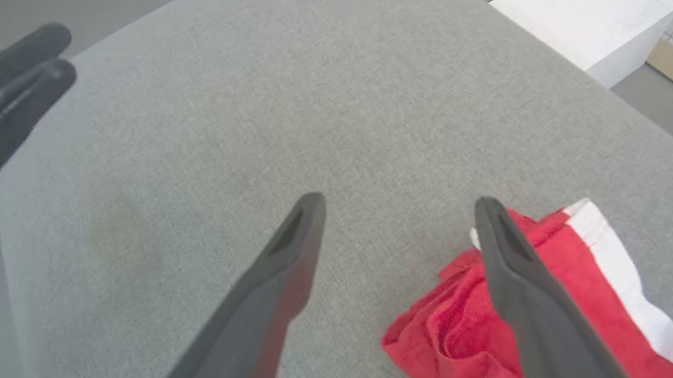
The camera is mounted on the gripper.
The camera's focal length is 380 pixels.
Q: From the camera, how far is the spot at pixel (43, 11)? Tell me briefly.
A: From the viewpoint of this photo, the spot at pixel (43, 11) is 124.3 cm away.
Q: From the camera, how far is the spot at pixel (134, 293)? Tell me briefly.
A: From the viewpoint of this photo, the spot at pixel (134, 293) is 29.4 cm away.
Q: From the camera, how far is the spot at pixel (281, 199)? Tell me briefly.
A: From the viewpoint of this photo, the spot at pixel (281, 199) is 29.1 cm away.
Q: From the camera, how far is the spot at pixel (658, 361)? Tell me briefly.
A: From the viewpoint of this photo, the spot at pixel (658, 361) is 16.0 cm away.
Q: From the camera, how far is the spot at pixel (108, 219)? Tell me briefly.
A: From the viewpoint of this photo, the spot at pixel (108, 219) is 33.0 cm away.
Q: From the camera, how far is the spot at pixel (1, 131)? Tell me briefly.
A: From the viewpoint of this photo, the spot at pixel (1, 131) is 14.1 cm away.
